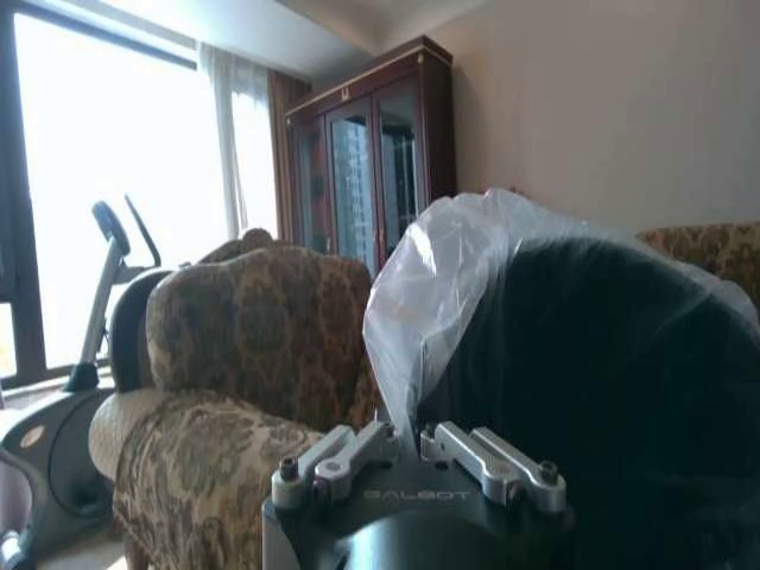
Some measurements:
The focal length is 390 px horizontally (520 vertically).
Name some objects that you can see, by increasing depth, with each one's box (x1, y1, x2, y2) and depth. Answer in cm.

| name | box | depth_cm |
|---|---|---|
| brown floral armchair | [90, 233, 380, 569] | 130.4 |
| gray exercise bike | [0, 197, 160, 570] | 163.6 |
| brown floral armchair | [639, 222, 760, 308] | 182.9 |
| dark wood display cabinet | [286, 37, 456, 277] | 301.8 |
| white sheer curtain | [198, 44, 278, 238] | 350.3 |
| brown curtain | [268, 70, 310, 242] | 373.6 |

